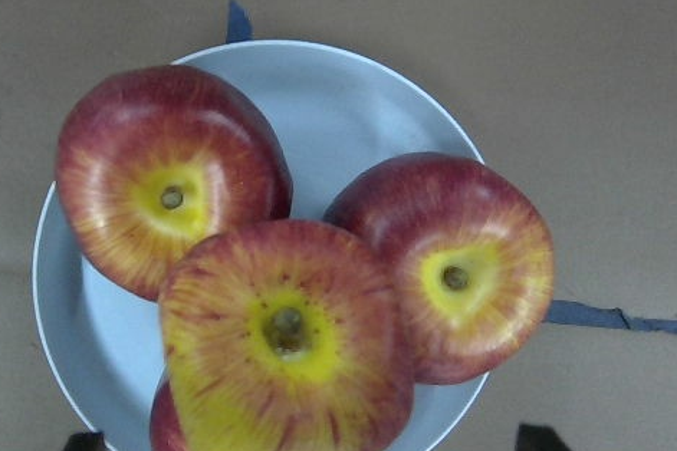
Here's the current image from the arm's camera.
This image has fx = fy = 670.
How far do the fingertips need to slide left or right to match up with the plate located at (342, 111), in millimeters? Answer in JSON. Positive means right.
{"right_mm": 20}
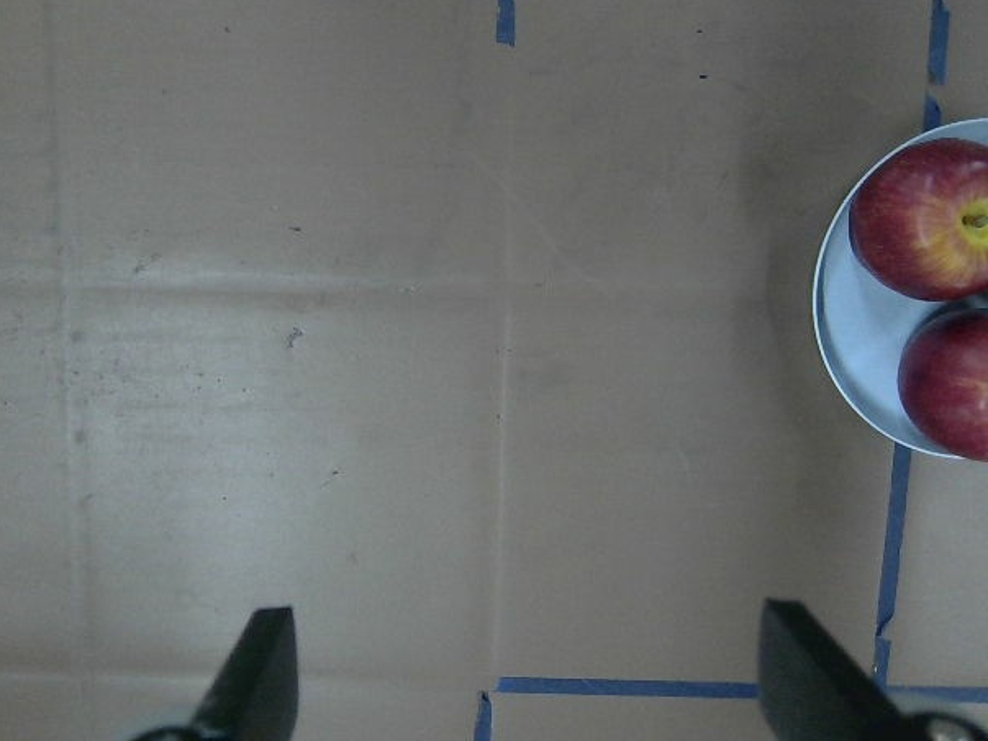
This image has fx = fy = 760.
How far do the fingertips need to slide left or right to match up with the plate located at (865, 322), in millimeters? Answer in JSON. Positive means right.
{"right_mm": 206}
